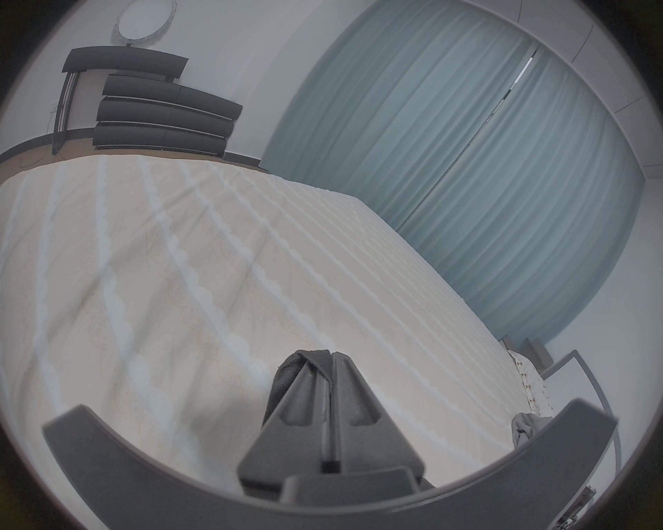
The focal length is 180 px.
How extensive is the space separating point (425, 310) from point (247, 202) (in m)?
0.476

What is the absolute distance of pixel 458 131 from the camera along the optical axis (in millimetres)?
903

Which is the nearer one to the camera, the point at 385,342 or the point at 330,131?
the point at 385,342

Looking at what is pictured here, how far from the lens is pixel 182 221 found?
18.1 centimetres

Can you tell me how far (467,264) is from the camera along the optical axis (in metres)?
1.110

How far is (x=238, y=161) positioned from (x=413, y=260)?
1.954m

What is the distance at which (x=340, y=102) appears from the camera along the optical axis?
123.6cm

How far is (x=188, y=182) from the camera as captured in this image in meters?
0.238

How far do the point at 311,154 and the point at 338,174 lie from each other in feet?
1.195

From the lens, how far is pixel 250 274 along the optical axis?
196 mm

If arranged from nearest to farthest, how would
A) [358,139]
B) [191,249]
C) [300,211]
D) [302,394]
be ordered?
[302,394], [191,249], [300,211], [358,139]

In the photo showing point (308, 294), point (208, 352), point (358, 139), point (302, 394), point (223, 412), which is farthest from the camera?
point (358, 139)

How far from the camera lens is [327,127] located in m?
1.354

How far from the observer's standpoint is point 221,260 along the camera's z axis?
18.4cm

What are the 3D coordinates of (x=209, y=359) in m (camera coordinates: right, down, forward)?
(-0.093, 0.072, 0.110)

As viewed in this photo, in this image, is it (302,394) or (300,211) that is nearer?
(302,394)

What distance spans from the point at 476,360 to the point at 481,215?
1052 mm

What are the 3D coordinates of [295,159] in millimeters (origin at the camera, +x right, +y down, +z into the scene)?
(-347, -1039, 1591)

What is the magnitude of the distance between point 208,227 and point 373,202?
4.325ft

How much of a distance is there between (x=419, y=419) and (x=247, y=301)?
0.253 metres

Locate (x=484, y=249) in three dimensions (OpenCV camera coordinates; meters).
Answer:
(1.098, -0.105, 1.027)

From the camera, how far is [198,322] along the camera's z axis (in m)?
0.124

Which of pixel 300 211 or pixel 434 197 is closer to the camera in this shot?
pixel 300 211
